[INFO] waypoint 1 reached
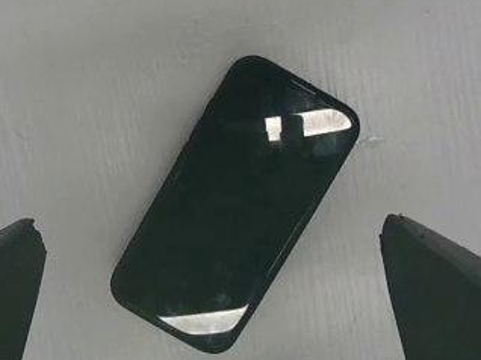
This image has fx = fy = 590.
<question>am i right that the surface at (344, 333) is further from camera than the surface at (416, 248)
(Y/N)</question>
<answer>Y</answer>
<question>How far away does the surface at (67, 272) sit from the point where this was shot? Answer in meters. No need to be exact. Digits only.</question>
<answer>0.32</answer>
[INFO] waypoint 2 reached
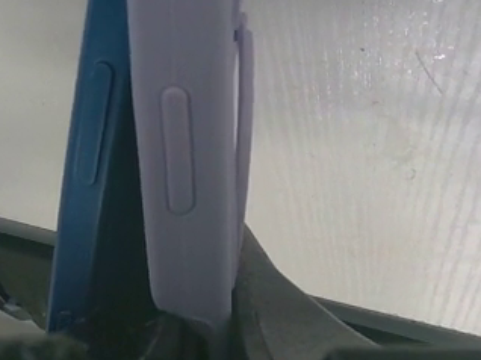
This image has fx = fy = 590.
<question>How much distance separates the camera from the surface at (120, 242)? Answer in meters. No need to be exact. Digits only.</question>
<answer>0.09</answer>
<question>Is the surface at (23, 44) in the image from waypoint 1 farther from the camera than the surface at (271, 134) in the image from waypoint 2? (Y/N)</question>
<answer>Y</answer>
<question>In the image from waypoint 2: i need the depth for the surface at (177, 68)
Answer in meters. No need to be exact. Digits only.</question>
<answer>0.07</answer>
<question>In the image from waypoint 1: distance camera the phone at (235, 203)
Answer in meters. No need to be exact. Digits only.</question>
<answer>0.31</answer>
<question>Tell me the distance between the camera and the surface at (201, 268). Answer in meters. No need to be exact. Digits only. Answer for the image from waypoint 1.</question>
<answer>0.32</answer>
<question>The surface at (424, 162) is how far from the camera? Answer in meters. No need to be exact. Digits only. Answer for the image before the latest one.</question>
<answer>0.32</answer>
